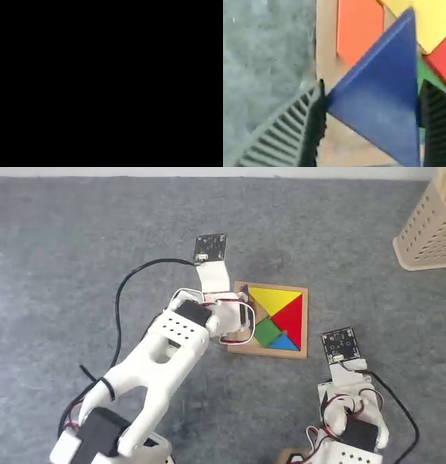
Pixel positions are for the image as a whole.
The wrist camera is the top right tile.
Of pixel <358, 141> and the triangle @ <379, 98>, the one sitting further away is pixel <358, 141>.
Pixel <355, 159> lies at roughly 7.1 inches from the camera.
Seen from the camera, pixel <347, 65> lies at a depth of 6.8 inches.
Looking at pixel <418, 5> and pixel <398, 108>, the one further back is pixel <418, 5>.
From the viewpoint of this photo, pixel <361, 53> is 6.7 inches away.
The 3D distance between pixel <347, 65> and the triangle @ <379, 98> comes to 2.3 inches.
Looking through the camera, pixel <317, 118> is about 4.3 inches away.
